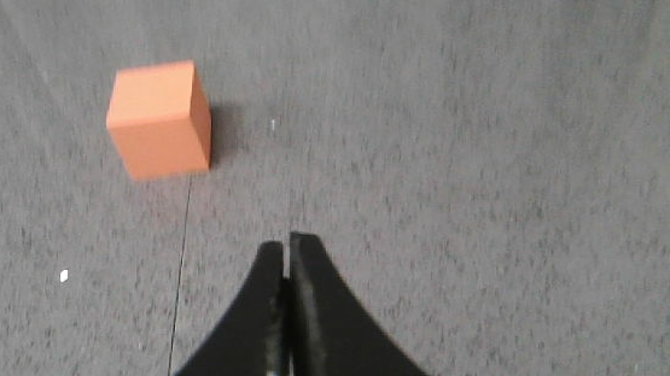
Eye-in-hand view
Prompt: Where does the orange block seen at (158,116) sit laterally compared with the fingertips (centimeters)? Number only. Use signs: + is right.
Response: -9.0

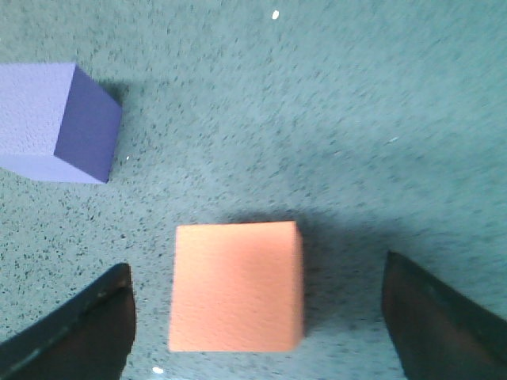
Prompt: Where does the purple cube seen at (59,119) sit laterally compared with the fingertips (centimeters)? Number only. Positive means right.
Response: -11.5

